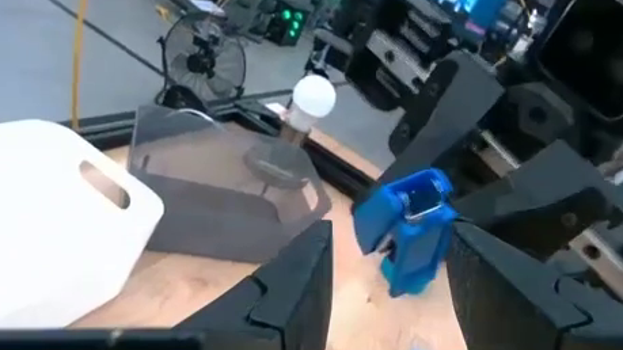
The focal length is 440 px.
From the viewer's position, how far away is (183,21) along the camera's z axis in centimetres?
257.7

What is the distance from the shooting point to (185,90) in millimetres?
660

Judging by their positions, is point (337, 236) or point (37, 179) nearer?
point (37, 179)

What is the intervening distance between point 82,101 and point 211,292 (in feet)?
7.302

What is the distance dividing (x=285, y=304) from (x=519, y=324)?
37 mm

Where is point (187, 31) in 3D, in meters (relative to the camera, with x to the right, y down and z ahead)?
(-0.700, -0.819, 2.534)

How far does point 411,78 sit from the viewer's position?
201mm

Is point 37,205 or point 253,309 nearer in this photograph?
point 253,309

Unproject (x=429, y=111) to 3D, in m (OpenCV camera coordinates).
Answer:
(0.049, -0.026, 0.177)

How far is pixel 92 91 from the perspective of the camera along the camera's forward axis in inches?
95.02

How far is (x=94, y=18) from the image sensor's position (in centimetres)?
323.6

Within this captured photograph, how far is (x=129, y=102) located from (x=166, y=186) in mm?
2192

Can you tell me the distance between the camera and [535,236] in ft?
0.517

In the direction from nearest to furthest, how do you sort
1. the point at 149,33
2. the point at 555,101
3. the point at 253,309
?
1. the point at 253,309
2. the point at 555,101
3. the point at 149,33

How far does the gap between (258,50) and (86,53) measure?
5.501 feet

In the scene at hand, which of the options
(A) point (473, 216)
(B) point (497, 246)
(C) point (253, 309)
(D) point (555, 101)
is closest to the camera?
(C) point (253, 309)

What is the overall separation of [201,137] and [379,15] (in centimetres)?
35.3

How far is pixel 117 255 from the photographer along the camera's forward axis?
12.23 inches

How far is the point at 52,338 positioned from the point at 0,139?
360mm

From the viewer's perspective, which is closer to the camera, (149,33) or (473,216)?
(473,216)

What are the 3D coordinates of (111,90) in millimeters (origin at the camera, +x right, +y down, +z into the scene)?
(-1106, -476, 2518)

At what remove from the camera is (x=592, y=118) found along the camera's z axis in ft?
0.543

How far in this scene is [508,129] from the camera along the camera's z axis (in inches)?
6.97
